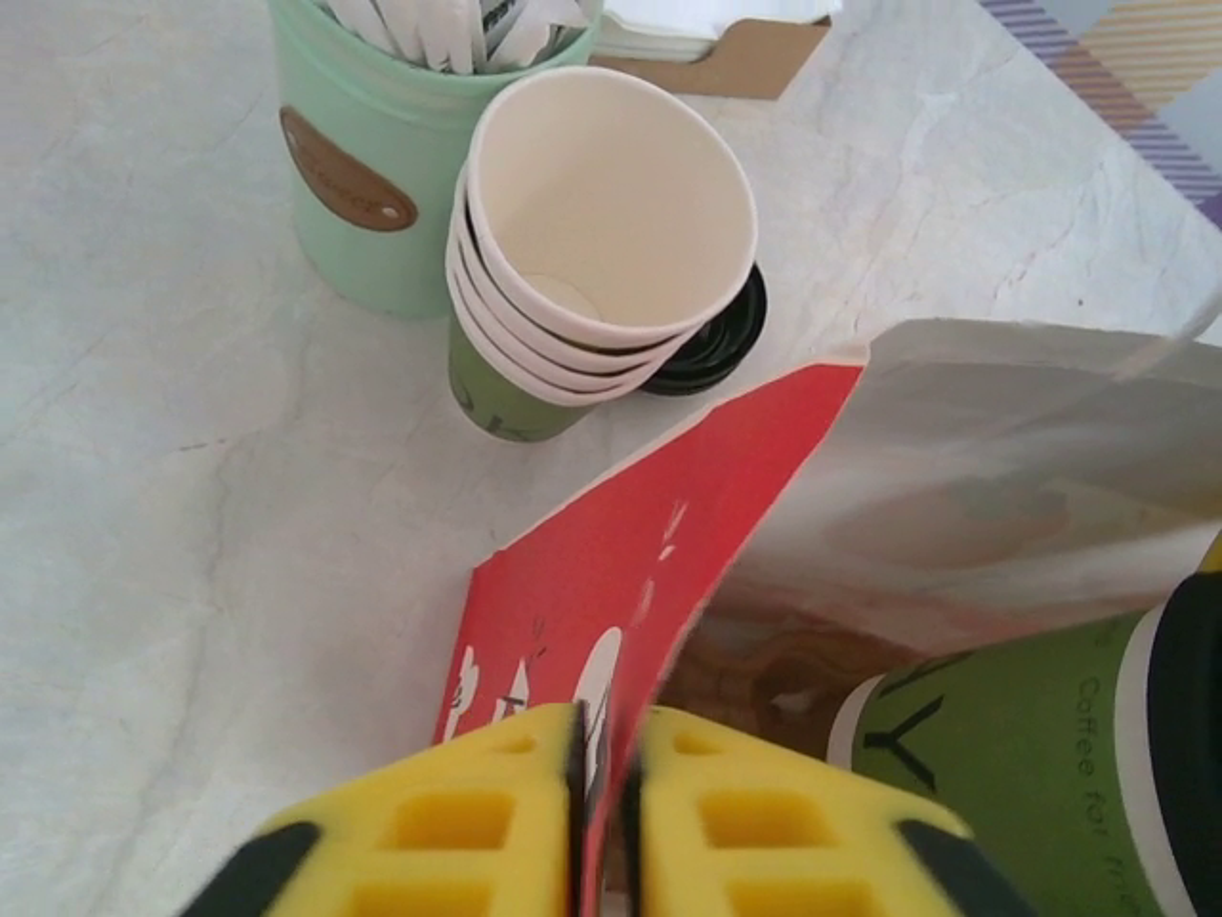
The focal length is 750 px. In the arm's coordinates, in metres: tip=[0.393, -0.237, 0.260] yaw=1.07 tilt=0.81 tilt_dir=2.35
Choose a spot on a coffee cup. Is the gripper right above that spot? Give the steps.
Coffee cup: pixel (1012, 765)
Going straight down, the gripper lands at: (437, 718)
Gap right in the picture ≈ 0.107 m
Gap up in the picture ≈ -0.008 m
Picture right, in the arm's axes = (cos(yaw), sin(yaw)) = (cos(1.07), sin(1.07)) = (0.480, 0.877)
Picture up, in the arm's axes = (-sin(yaw), cos(yaw)) = (-0.877, 0.480)
Move = gap right * picture right + gap up * picture up = 0.107 * (0.480, 0.877) + (-0.008) * (-0.877, 0.480) = (0.058, 0.090) m
Goal = tip + move = (0.393, -0.237) + (0.058, 0.090) = (0.451, -0.147) m
Length of the move = sqrt(0.058^2 + 0.090^2) = 0.107 m
Lined up (within 0.02 m)? 0.107 >= 0.02, so no
